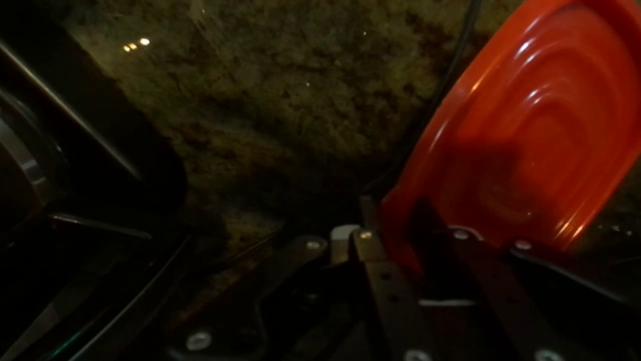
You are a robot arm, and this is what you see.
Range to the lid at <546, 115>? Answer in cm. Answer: 18.0
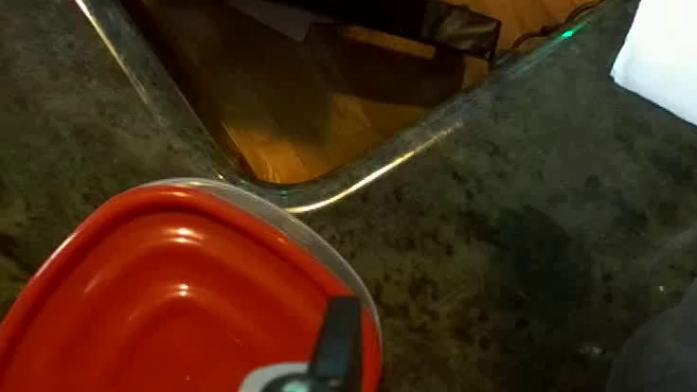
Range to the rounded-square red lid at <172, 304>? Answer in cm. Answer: 31.8
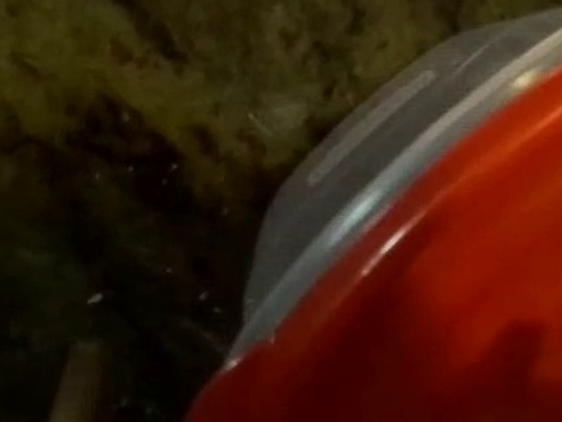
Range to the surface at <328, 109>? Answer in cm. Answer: 27.0
